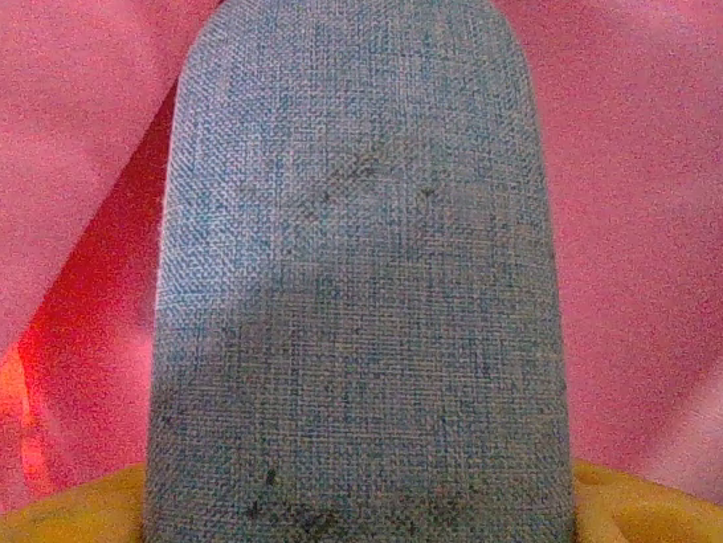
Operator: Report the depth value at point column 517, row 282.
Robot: About 6.9 centimetres.
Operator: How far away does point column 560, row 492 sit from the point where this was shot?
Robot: About 6.6 centimetres.
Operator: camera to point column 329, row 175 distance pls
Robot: About 6.8 centimetres.
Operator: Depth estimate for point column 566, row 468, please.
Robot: About 6.8 centimetres.
